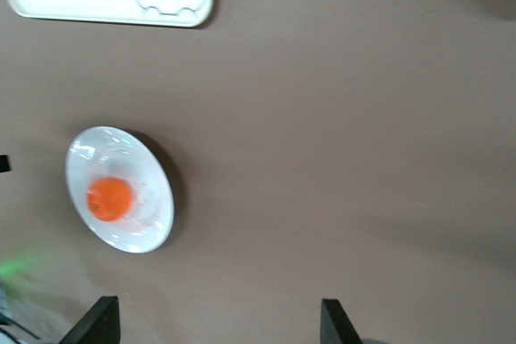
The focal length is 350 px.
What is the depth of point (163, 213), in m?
0.567
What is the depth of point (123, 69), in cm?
53.4
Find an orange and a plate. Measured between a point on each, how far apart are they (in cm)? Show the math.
Orange: pixel (110, 194), depth ≈ 56.0 cm
Plate: pixel (102, 151), depth ≈ 58.3 cm
Gap across the image ≈ 7.5 cm
Depth gap = 58.3 - 56.0 = 2.3 cm
Straight-line distance = √(gap across the image² + depth gap²) = √(7.5² + 2.3²) = 7.8 cm
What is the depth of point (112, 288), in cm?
72.1
